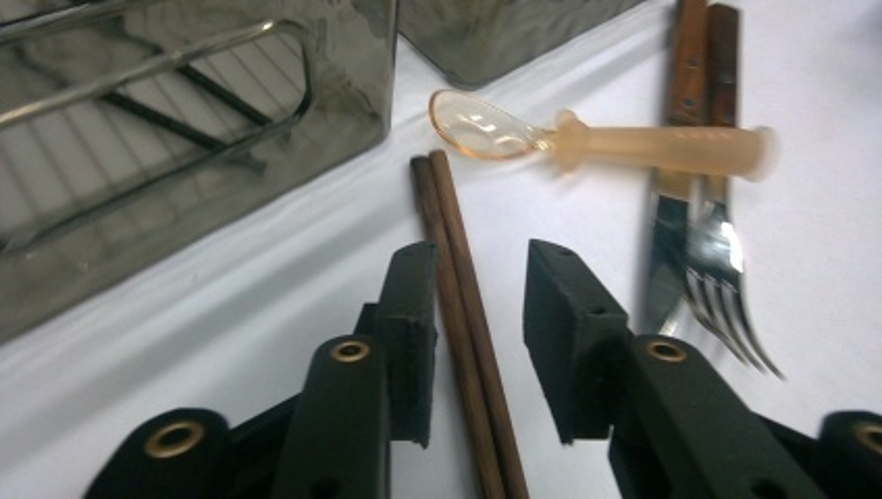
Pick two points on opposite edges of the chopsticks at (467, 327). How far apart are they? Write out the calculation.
Physical span ≈ 1.2 cm
Opposite edges: (446, 332), (485, 323)
Apparent span = √((485 − 446)² + (332 − 323)²) = 40 px
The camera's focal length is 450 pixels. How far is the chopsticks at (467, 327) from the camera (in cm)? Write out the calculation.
Depth = focal length × physical span / apparent span = 450 × 1.2 / 40 = 13.5 cm
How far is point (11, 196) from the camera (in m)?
0.139
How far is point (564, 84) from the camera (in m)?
0.199
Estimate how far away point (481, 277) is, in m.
0.150
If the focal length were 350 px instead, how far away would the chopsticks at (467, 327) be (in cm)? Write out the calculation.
Depth = focal length × physical span / apparent span = 350 × 1.2 / 40 = 10.5 cm
